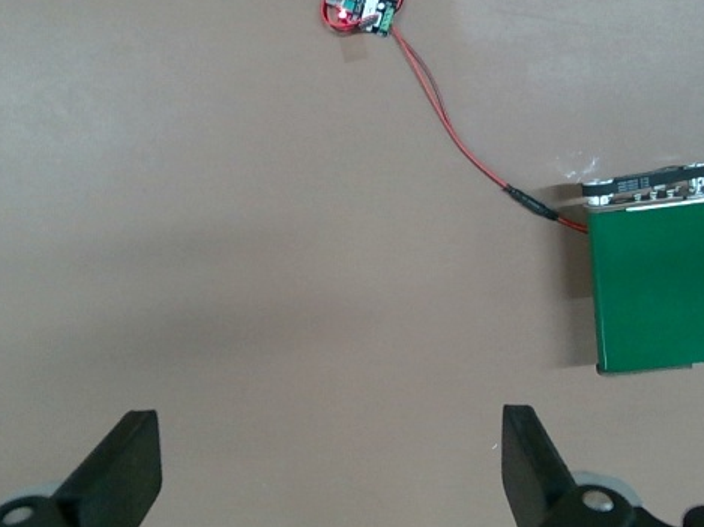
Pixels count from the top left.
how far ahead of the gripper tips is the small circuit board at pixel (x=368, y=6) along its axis In the gripper's forward direction, the gap from the tips to the small circuit board at pixel (x=368, y=6) measures 396 millimetres.
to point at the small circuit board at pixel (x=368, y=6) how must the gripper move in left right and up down The end effector points straight at the small circuit board at pixel (x=368, y=6) after shifting 7 millimetres to the right and 210 millimetres up.
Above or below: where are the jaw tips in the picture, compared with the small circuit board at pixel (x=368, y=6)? The jaw tips appear below the small circuit board at pixel (x=368, y=6) in the picture.
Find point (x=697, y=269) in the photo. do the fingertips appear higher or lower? In the photo, the fingertips appear lower than point (x=697, y=269).
